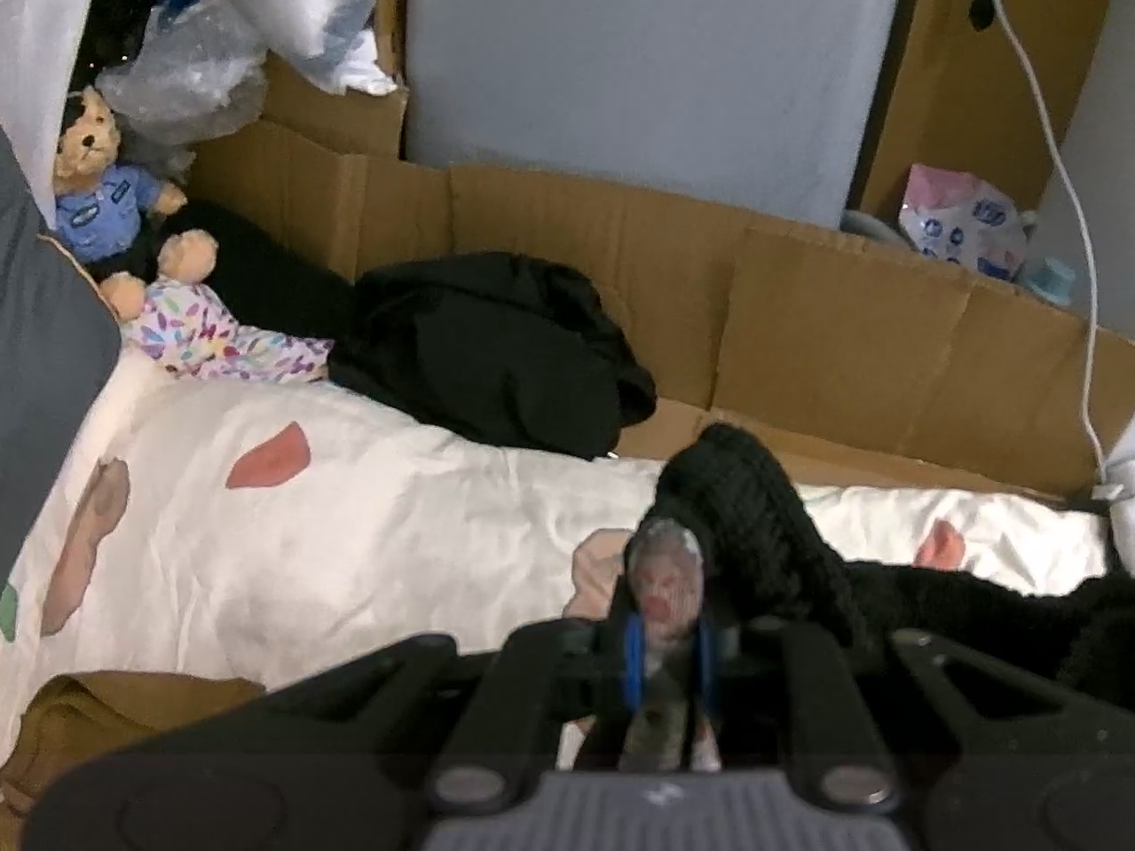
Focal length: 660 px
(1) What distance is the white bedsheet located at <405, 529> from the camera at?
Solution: 49.8 centimetres.
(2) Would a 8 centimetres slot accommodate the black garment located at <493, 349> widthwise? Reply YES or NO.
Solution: NO.
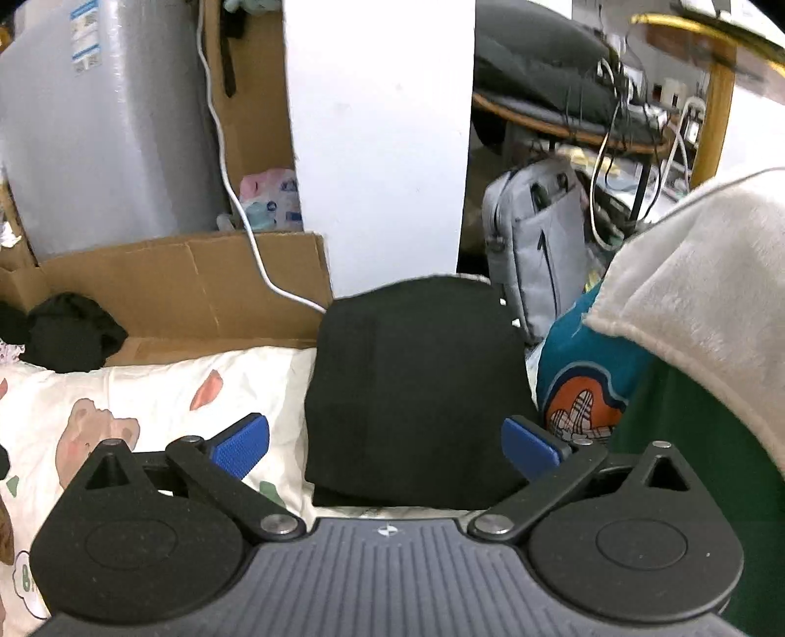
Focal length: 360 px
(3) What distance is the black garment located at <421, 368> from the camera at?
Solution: 45.4 centimetres.
